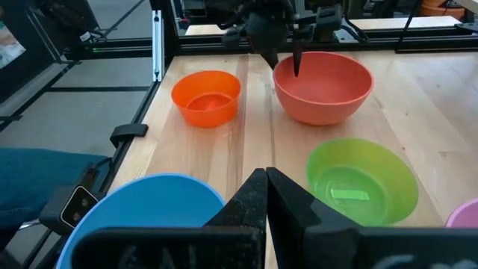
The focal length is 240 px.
(1) Are the fingertips left or right of the green bowl at pixel column 361, row 178 from this viewpoint?
Solution: left
(2) To place the green bowl at pixel column 361, row 178 at the orange bowl at pixel column 323, row 96, would a person move it down or up in the picture?
Solution: up
(3) Which way should someone move the orange bowl at pixel column 323, row 96 so it appears centred left-to-right in the photo, with the camera unchanged?
Solution: left
